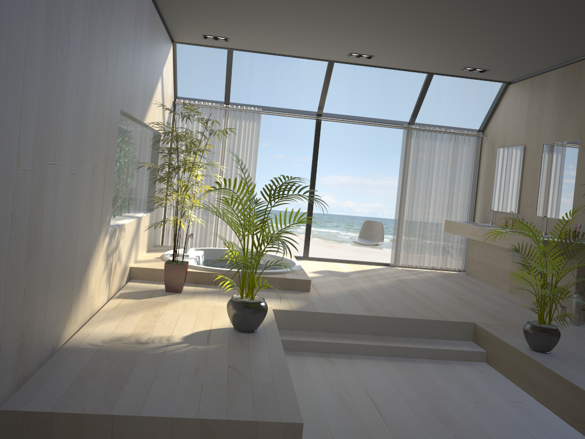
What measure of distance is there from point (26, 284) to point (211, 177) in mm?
4759

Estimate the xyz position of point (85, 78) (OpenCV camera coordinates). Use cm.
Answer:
(-125, -86, 308)

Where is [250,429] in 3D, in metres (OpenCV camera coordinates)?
(-0.19, 0.96, 2.43)

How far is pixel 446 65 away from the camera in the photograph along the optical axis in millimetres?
6394

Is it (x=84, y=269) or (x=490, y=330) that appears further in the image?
(x=490, y=330)

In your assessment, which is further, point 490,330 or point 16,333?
point 490,330

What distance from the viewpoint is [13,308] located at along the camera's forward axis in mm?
2399

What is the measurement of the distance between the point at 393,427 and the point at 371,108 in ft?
50.7

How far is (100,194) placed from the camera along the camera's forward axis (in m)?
3.73

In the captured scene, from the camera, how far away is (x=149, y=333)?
3.52m

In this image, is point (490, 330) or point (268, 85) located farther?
point (268, 85)

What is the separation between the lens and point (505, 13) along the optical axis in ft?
14.5

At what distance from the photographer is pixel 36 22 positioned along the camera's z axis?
2288mm

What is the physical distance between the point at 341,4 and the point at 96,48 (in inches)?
92.0

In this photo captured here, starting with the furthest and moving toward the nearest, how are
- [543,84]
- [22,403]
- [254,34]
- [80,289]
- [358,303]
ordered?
[543,84]
[254,34]
[358,303]
[80,289]
[22,403]

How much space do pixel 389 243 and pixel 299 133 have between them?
4.86m

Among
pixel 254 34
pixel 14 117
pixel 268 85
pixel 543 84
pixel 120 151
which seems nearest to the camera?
pixel 14 117

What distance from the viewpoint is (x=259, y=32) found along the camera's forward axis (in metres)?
5.69

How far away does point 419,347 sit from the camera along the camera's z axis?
439 cm

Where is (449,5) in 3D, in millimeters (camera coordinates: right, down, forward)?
(1353, -1846, 4353)

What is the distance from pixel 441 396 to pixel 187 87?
14.8m

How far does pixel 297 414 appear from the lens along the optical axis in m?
2.53

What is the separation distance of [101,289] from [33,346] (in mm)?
1357
